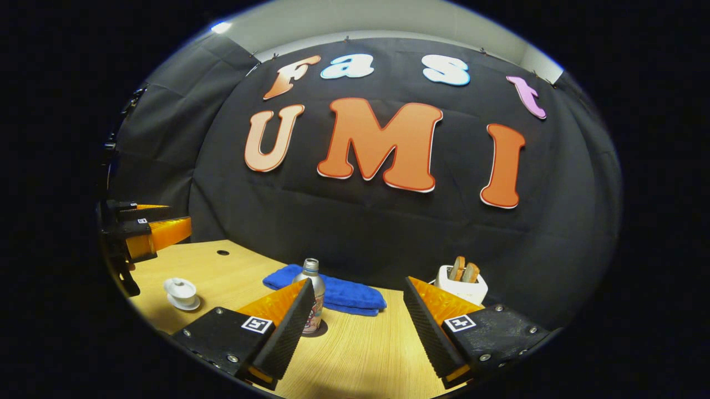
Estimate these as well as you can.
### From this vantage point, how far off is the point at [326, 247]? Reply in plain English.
Measured from the camera, the point at [326, 247] is 555 mm away.

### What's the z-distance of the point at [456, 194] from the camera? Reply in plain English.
The estimated depth of the point at [456, 194] from the camera is 441 mm.

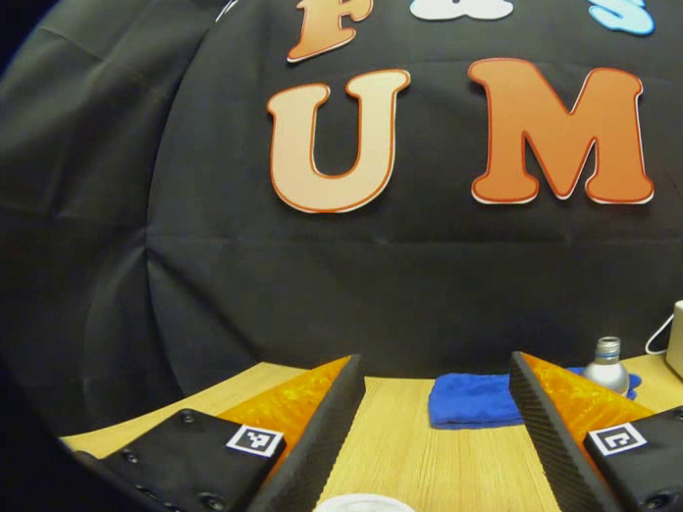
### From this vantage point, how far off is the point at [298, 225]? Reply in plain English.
Measured from the camera, the point at [298, 225] is 636 mm away.

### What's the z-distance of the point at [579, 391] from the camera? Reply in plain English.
The estimated depth of the point at [579, 391] from the camera is 82 mm.

